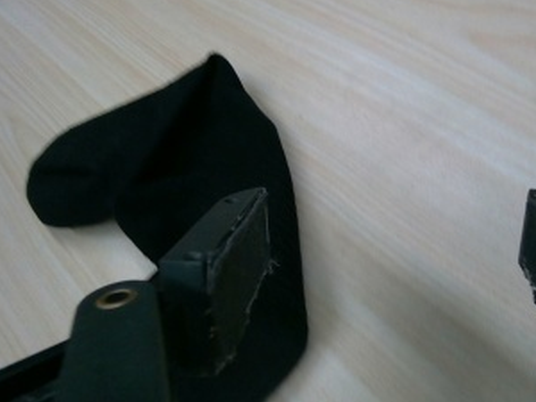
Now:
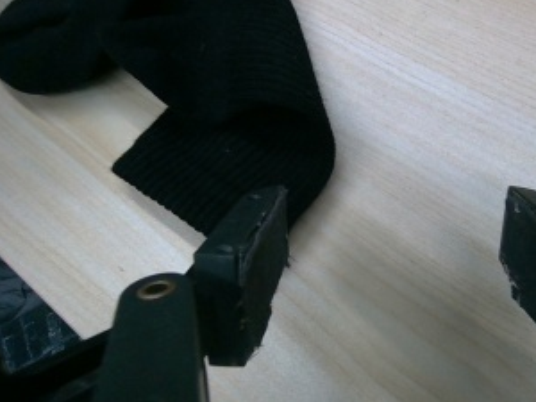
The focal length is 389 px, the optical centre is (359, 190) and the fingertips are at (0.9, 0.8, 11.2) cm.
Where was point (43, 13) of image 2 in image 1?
[75, 164]
